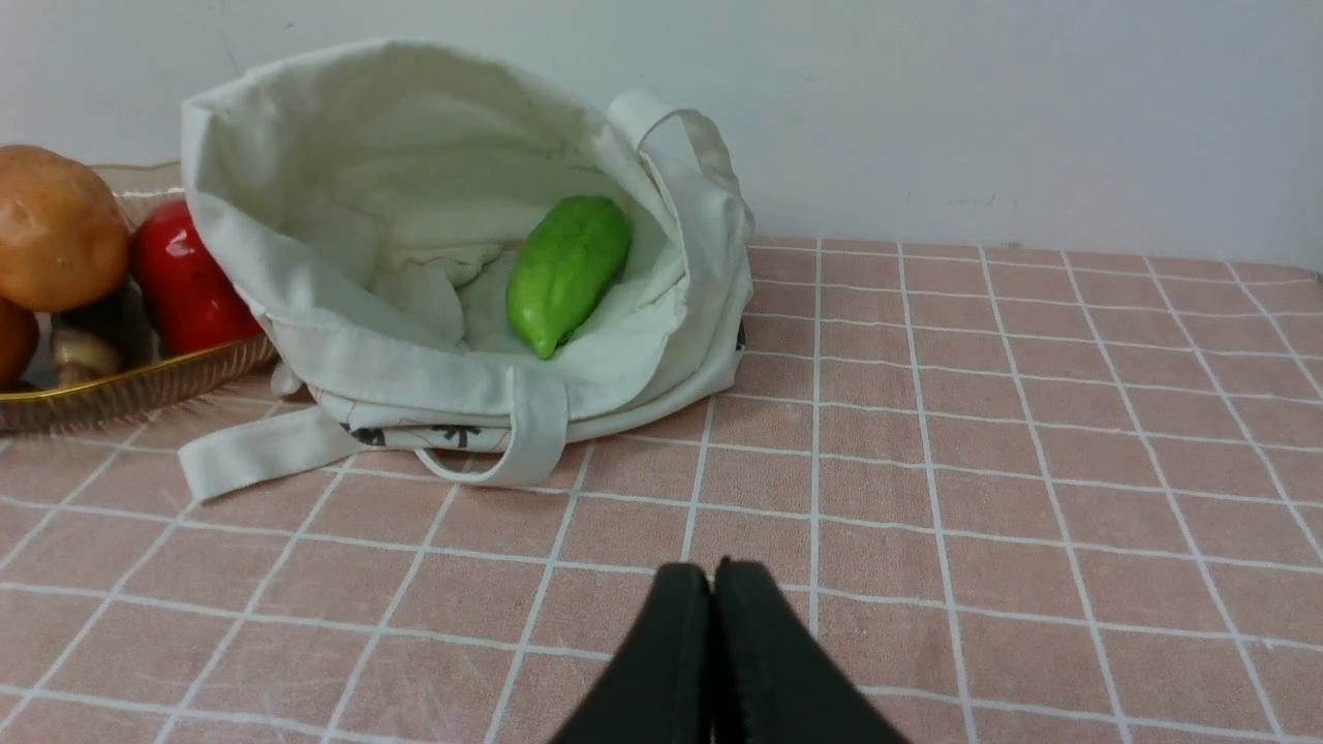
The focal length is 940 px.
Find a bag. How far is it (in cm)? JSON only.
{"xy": [383, 158], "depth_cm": 39.7}
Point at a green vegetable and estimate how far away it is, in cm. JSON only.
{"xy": [576, 249], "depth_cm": 41.4}
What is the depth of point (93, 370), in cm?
37.2
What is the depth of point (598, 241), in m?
0.424
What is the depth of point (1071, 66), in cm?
48.7
